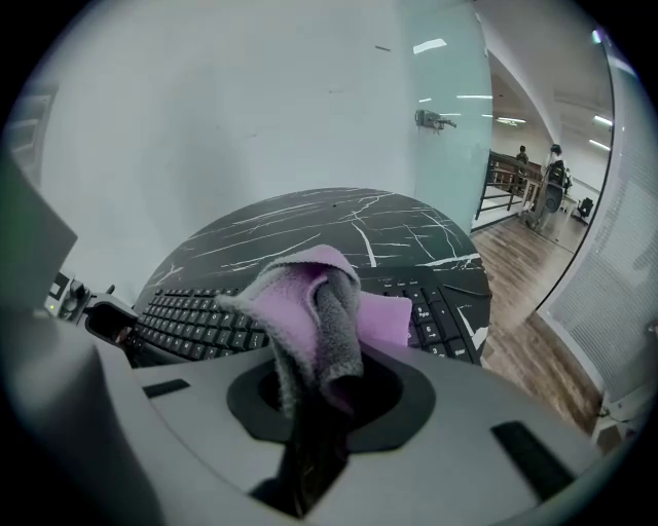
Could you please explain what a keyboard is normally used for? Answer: A keyboard is normally used for typing text and commands into a computer.
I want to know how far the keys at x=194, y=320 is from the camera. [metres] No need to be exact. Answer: Roughly 0.14 meters from the viewpoint.
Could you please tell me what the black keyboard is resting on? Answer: The dark marble-patterned table.
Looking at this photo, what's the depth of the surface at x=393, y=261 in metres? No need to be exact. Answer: Depth: 0.22 meters.
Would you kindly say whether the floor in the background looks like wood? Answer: Yes, the floor in the background looks like wood.
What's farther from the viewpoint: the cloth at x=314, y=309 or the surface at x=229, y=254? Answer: Looks like the surface at x=229, y=254.
